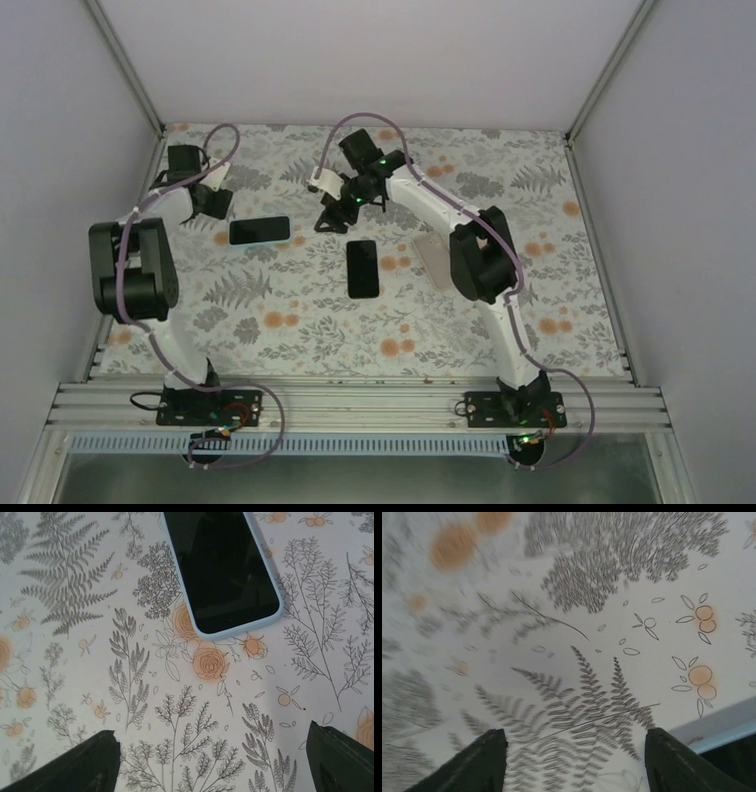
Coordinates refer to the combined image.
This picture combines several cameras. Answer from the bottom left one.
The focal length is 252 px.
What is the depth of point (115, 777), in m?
0.092
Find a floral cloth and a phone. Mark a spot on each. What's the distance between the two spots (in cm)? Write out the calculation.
Floral cloth: at (52, 658), depth ≈ 22.3 cm
Phone: at (218, 564), depth ≈ 21.6 cm
Offset across the image ≈ 16.9 cm
Depth offset = 22.3 − 21.6 = 0.7 cm
Straight-line distance = √(offset across the image² + depth offset²) = √(16.9² + 0.7²) = 16.9 cm
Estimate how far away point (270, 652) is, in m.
0.203
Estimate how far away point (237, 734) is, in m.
0.189
